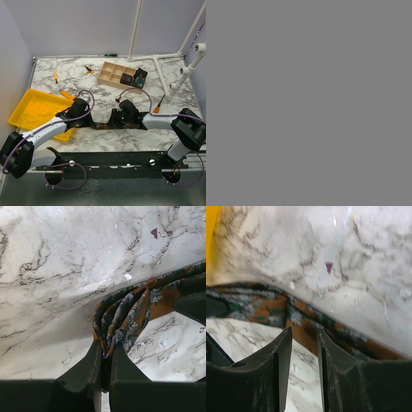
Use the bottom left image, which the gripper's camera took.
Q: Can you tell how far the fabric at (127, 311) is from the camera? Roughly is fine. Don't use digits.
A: Sixteen centimetres
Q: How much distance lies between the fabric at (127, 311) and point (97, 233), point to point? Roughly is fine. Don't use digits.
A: Seven centimetres
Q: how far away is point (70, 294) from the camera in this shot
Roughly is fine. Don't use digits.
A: Seventeen centimetres
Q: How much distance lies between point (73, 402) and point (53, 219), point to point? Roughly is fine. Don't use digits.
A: Fourteen centimetres
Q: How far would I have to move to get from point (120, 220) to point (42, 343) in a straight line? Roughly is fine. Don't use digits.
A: Twelve centimetres
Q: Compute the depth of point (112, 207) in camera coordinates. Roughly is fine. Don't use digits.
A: Sixteen centimetres
